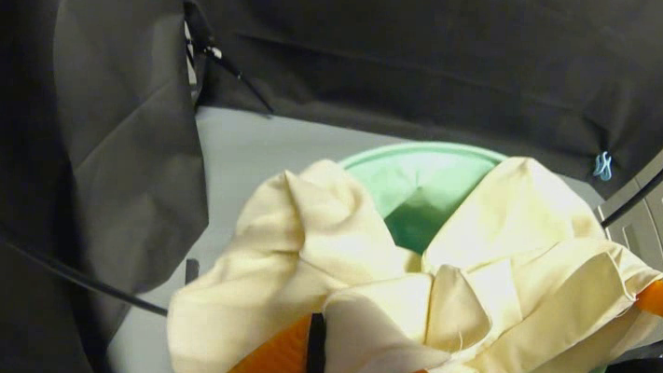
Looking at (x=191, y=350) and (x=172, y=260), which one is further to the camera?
(x=172, y=260)

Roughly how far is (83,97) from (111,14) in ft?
0.676

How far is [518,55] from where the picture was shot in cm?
63.0

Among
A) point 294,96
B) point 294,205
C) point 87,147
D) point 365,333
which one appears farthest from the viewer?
point 294,96

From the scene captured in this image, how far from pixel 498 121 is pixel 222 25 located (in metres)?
0.887

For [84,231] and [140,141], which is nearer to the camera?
[84,231]

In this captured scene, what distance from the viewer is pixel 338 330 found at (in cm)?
11.7

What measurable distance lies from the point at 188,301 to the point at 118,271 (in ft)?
1.706

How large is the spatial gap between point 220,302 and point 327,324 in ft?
0.249

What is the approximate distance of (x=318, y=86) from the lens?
826 mm

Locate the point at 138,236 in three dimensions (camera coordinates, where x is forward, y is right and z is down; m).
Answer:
(0.553, -0.427, 0.125)

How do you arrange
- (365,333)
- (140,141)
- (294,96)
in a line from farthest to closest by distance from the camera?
(294,96) → (140,141) → (365,333)

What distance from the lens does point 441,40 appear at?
657mm

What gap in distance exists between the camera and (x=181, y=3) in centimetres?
52.8

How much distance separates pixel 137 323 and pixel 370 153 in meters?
0.655

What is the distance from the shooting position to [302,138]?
84.9 cm

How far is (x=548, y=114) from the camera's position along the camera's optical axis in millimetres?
732

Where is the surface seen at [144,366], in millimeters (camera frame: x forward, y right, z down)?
(445, -413, 453)

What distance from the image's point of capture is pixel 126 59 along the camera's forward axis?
0.461m

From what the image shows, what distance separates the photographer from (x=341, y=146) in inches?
33.42

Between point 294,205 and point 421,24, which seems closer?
point 294,205

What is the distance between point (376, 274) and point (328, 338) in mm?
71

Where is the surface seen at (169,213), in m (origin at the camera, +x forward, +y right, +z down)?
(0.619, -0.377, 0.070)
